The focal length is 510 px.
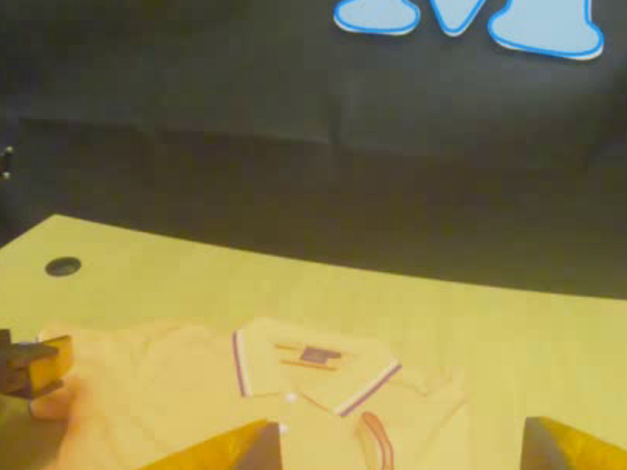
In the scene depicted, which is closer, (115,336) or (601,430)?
(601,430)

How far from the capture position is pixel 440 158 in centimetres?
62.3

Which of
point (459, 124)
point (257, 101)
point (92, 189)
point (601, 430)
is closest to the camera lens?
point (601, 430)

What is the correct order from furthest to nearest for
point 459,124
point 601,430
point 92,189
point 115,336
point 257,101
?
point 92,189 → point 257,101 → point 459,124 → point 115,336 → point 601,430

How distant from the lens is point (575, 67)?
1.721 ft

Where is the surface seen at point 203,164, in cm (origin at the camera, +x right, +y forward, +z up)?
(-16.5, 71.2, 11.5)

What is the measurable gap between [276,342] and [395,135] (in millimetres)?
334

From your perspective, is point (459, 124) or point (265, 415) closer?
point (265, 415)

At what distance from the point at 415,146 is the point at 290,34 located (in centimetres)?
24.1

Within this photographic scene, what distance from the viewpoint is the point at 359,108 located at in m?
0.626

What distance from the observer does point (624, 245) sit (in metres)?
0.594

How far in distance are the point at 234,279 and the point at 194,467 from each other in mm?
524

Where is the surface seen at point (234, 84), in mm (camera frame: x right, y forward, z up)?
(-116, 654, 235)

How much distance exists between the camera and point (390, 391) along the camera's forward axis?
449 millimetres

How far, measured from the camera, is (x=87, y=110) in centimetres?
72.0

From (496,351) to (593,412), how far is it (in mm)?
137

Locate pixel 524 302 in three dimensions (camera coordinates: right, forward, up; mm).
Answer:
(271, 594, -102)

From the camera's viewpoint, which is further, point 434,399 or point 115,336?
point 115,336

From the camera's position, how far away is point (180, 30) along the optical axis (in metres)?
0.639

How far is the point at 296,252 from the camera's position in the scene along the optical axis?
0.729 metres

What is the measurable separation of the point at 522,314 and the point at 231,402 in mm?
370

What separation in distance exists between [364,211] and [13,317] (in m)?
0.495

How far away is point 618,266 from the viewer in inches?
23.95
